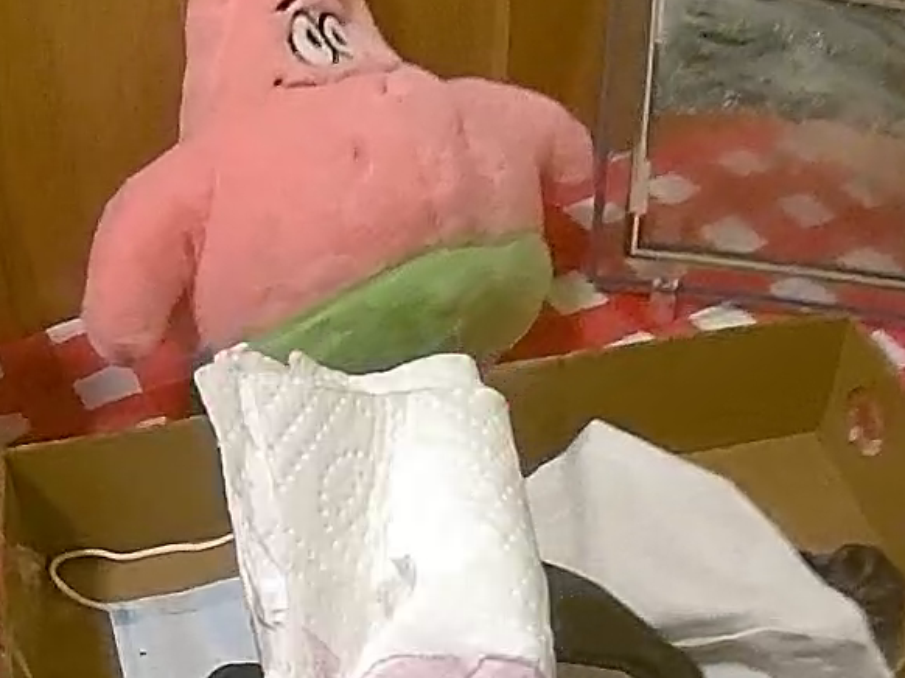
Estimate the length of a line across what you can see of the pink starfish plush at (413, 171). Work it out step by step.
Physical size ≈ 15.6 cm
Edges: (183, 91), (541, 215)
Size in pixels = sqrt((541 - 183)^2 + (215 - 91)^2) = 379 px
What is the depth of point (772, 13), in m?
0.477
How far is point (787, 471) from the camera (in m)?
0.470
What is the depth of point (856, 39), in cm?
47.5
